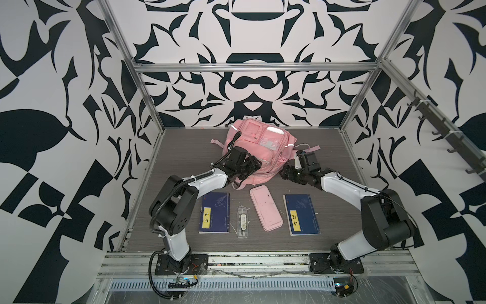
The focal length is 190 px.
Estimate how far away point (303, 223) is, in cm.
85.4
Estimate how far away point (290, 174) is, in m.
0.837
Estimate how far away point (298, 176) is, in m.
0.802
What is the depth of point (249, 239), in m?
0.820
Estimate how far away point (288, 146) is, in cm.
109.4
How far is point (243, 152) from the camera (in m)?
0.743
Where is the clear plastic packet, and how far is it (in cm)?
(242, 212), 88.5 cm
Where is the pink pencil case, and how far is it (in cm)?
(270, 216), 85.6 cm
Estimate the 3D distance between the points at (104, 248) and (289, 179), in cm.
79.9
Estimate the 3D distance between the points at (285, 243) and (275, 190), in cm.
24.1
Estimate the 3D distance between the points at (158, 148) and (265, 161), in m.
0.679
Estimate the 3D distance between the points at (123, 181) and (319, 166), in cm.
87.7
